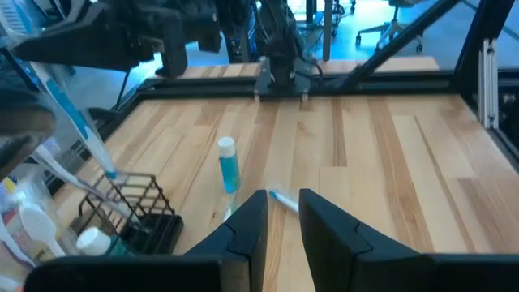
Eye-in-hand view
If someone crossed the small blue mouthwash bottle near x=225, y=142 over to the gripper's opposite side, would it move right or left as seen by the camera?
right
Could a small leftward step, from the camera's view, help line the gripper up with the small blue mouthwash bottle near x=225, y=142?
yes
